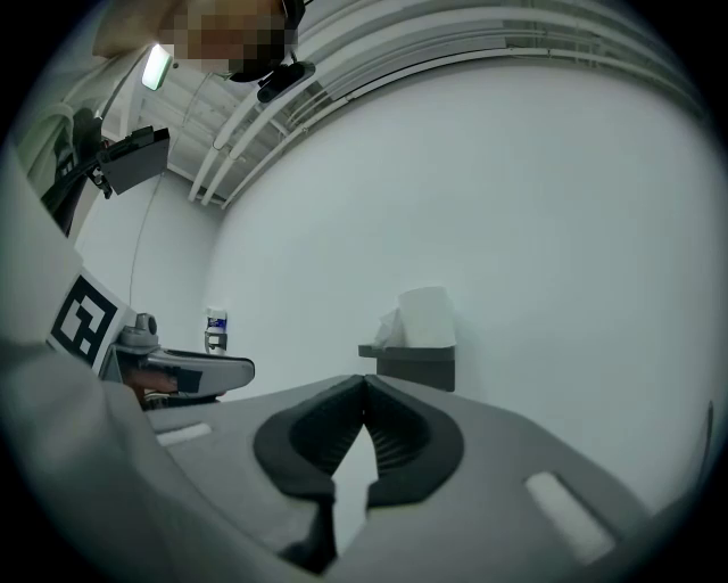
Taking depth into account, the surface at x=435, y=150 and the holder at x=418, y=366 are 64.0 centimetres apart.
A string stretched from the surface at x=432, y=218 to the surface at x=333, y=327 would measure 39.0 centimetres.
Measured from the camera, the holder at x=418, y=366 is 32.1 centimetres away.
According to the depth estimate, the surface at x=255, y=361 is 62.4 centimetres from the camera.
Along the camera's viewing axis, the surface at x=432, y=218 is 40.2 centimetres out.
